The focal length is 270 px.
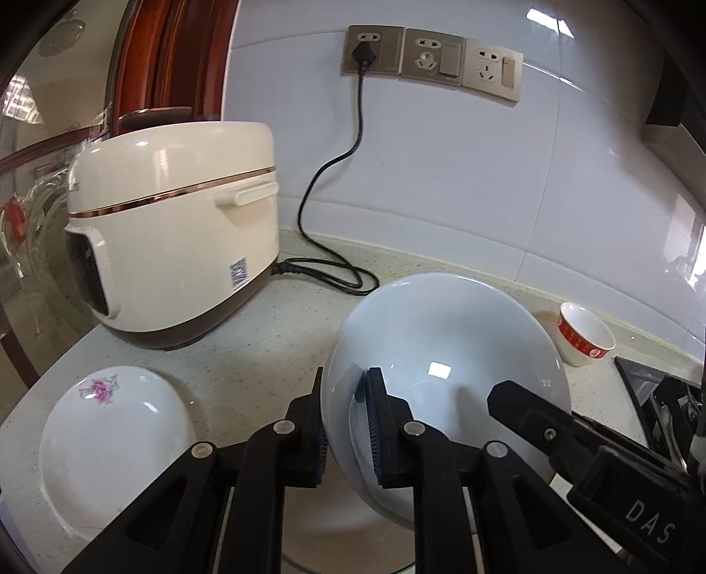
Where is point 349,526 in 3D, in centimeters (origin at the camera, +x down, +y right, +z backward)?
(15.2, 0.1, -13.7)

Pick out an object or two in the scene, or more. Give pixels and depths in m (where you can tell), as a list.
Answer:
- cream rice cooker [176,247]: 0.191 m
- large white bowl [446,353]: 0.142 m
- wall sockets [430,60]
- pink flower [101,390]

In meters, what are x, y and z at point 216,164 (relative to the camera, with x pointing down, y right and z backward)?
(-0.120, -0.115, -0.195)

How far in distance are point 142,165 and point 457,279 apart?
232 mm

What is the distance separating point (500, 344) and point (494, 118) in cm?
33.1

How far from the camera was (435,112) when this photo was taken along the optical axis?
295 millimetres

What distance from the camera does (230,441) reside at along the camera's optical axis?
180 mm

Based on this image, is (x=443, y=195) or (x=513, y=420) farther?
(x=443, y=195)

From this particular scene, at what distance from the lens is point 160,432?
15.5 cm

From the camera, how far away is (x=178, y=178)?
0.552 ft

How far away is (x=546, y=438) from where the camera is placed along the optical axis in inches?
2.93

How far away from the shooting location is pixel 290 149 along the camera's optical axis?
0.380 metres

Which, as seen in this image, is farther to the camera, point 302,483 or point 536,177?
point 536,177

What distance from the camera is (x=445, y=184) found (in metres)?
0.345

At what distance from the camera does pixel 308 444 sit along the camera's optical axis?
7.3 cm

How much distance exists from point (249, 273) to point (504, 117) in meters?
0.391

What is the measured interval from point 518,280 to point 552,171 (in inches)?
7.22

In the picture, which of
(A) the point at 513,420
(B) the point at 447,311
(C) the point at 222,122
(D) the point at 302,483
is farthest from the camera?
(C) the point at 222,122
